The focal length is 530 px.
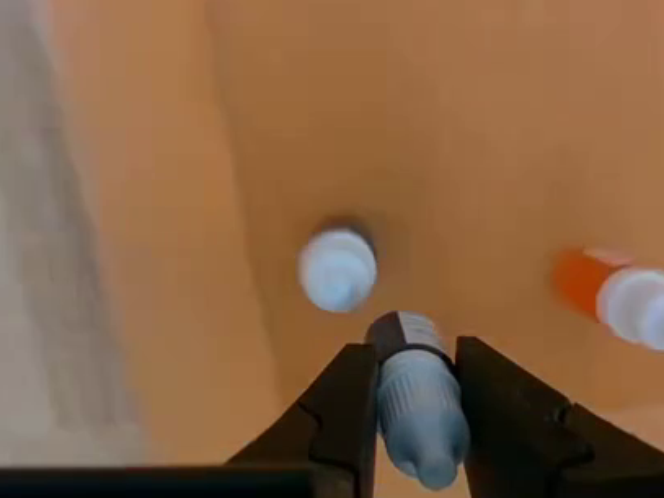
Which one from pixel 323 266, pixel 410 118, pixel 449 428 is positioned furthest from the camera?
pixel 410 118

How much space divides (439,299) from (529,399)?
0.080m

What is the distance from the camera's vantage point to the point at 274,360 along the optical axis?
0.159 m

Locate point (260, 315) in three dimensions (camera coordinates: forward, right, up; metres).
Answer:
(0.157, -0.021, -0.020)

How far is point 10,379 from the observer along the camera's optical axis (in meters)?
0.167

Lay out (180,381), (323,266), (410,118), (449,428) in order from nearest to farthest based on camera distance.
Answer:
(449,428)
(323,266)
(410,118)
(180,381)

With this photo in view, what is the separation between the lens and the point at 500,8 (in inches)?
5.35

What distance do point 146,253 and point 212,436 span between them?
6.1cm

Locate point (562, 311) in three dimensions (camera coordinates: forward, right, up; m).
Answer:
(0.151, 0.068, -0.018)

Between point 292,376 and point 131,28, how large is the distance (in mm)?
107

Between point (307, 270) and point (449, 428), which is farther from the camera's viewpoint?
point (307, 270)

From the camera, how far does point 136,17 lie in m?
0.142

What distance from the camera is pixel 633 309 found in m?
0.113

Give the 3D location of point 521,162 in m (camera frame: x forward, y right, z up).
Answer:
(0.143, 0.053, 0.024)

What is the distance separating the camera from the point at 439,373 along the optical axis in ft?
0.290

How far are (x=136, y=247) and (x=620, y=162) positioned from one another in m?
0.139

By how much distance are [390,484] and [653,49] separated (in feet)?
0.481

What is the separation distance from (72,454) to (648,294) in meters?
0.174

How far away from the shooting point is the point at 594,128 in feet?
0.460

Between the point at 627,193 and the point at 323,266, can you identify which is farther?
the point at 627,193

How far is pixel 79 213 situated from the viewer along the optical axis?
0.506ft

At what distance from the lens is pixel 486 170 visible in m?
0.144
